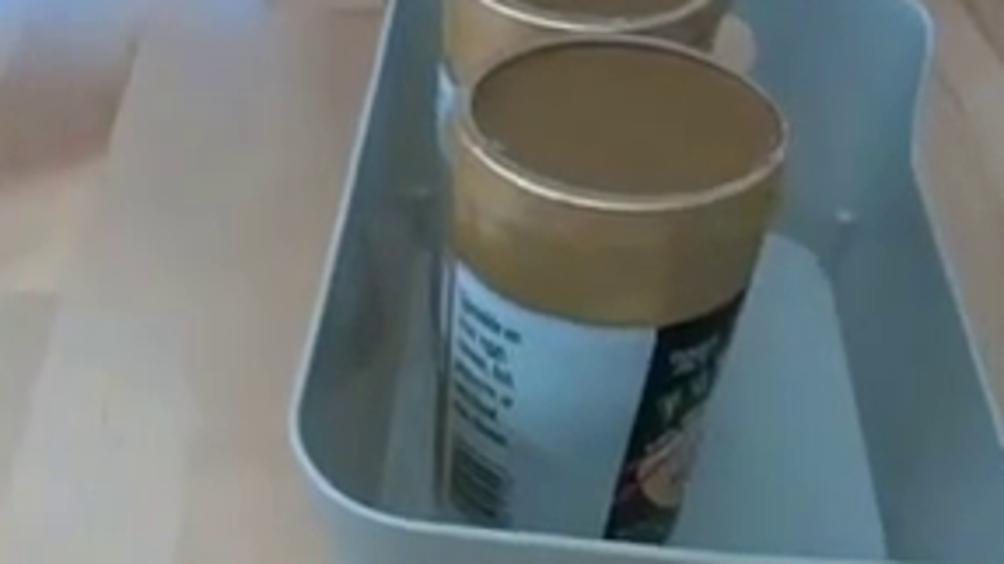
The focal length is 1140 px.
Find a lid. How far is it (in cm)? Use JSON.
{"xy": [620, 141], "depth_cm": 19.1}
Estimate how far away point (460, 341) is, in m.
0.22
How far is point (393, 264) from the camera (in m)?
0.28
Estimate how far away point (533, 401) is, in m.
0.21
